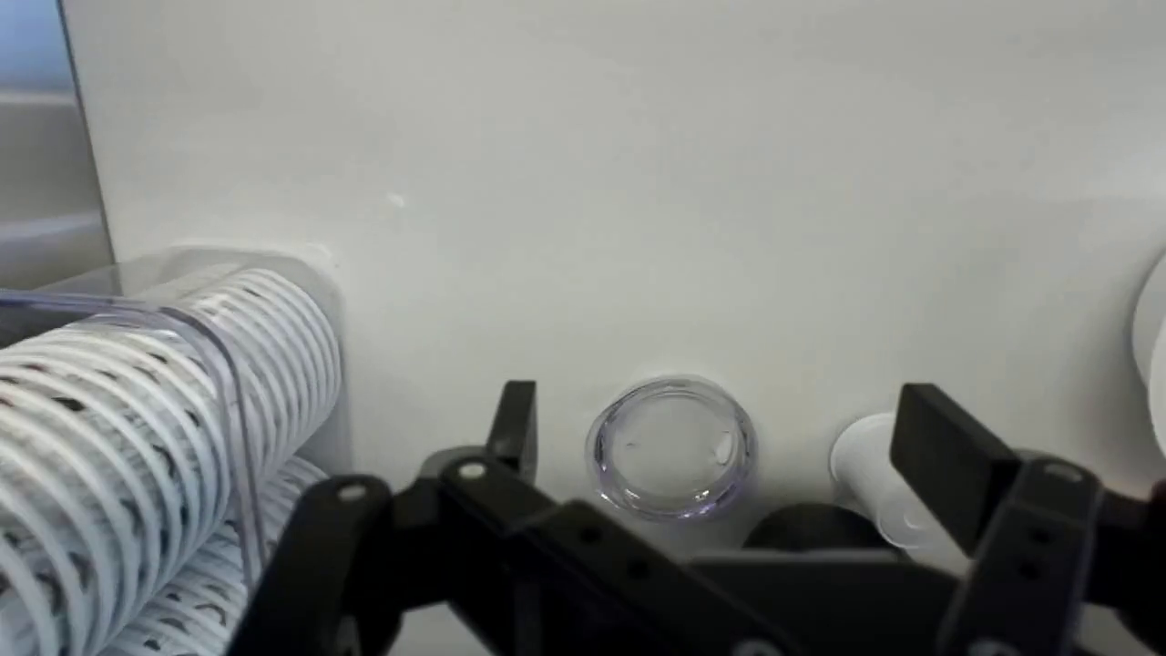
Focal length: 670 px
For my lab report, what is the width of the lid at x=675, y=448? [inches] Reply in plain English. The real-world width of the lid at x=675, y=448 is close to 3.3 inches.
